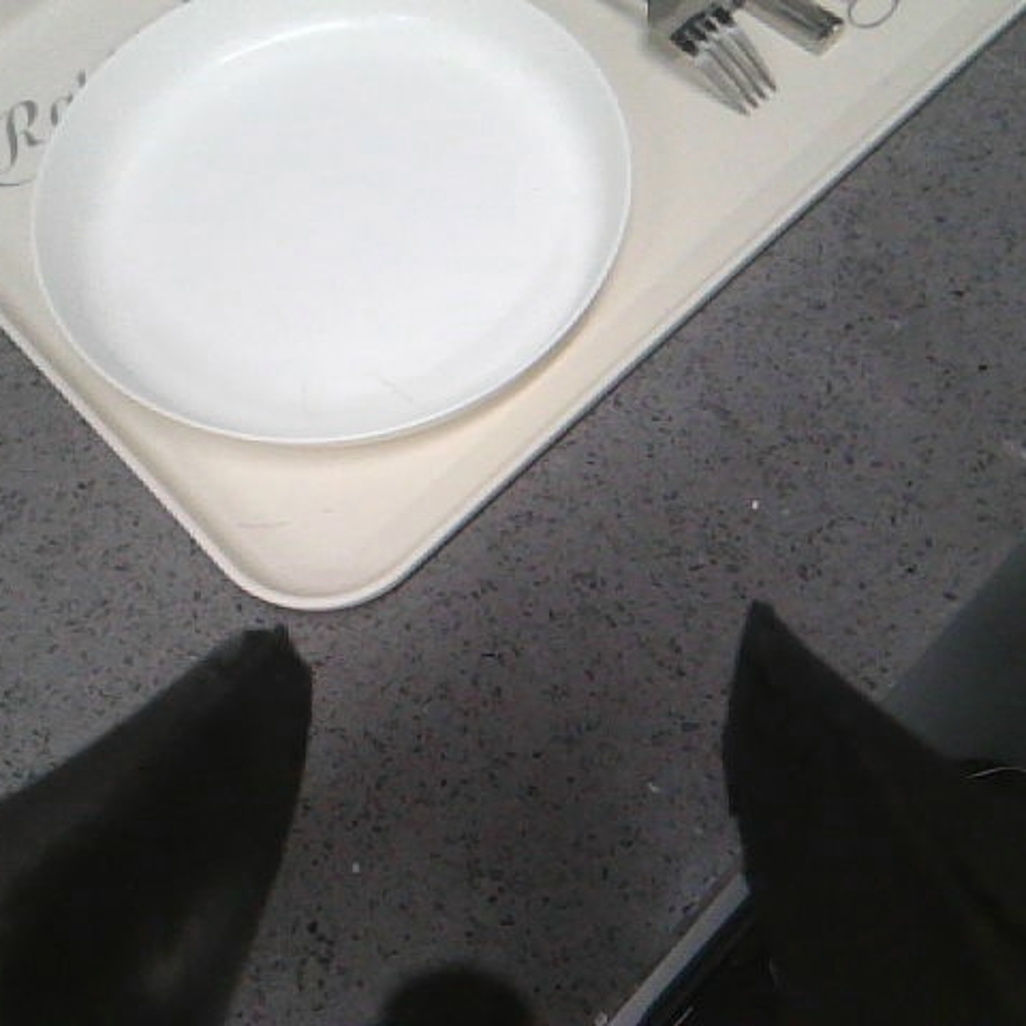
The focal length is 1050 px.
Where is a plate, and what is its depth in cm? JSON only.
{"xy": [328, 219], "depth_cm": 33.9}
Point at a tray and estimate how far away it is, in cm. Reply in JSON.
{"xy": [313, 529], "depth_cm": 29.6}
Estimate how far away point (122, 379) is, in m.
0.303
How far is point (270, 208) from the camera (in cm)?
34.2
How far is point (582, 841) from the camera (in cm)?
25.8
